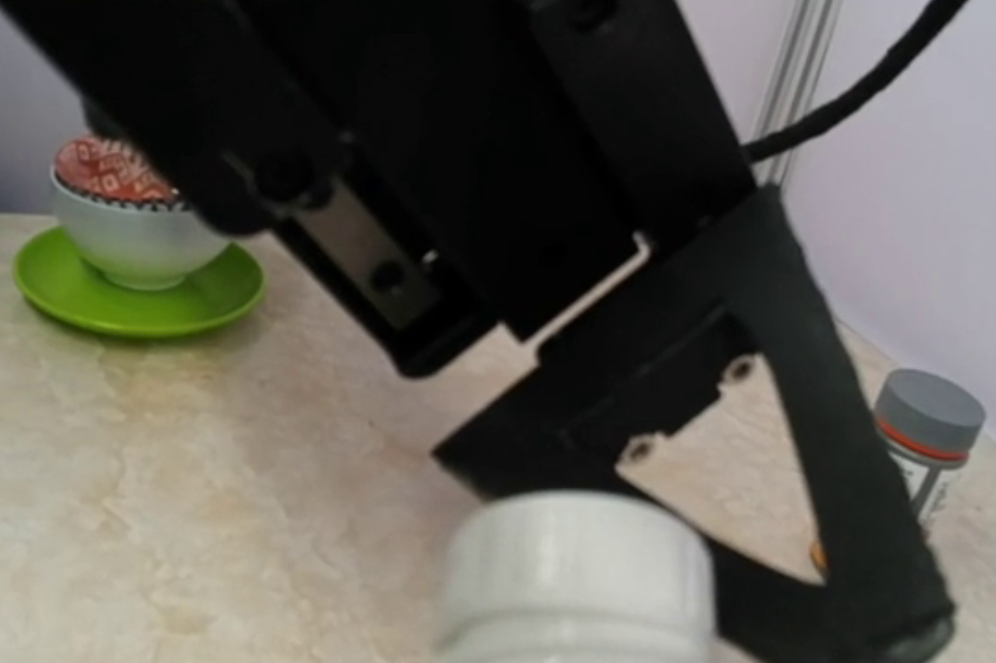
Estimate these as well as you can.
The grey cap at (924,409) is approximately 4.8 centimetres in width.
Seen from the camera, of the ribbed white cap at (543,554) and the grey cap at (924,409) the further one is the grey cap.
